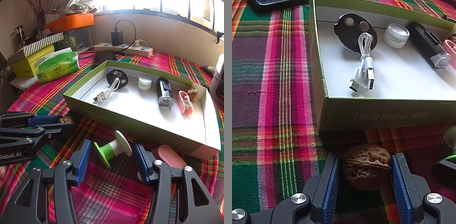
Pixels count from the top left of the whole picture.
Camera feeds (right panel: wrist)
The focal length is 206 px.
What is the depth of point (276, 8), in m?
0.216
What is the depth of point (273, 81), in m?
0.154
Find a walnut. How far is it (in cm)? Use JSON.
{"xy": [365, 170], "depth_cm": 11.1}
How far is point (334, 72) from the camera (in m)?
0.176
